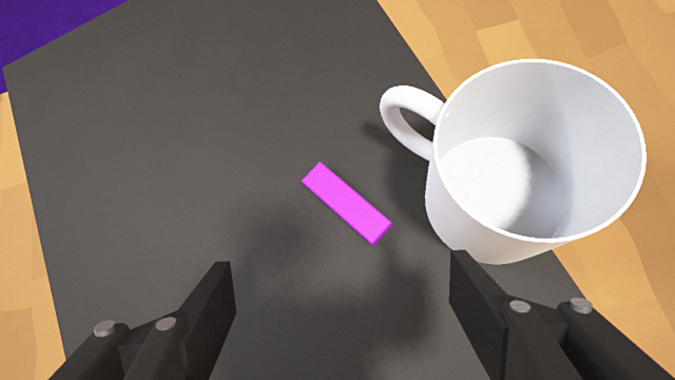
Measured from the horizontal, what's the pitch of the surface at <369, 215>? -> 0 deg
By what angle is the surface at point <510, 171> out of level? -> 0 deg
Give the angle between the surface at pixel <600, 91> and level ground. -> 89 deg
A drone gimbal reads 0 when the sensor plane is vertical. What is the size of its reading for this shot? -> 71 deg
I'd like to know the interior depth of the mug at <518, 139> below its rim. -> 0.073m
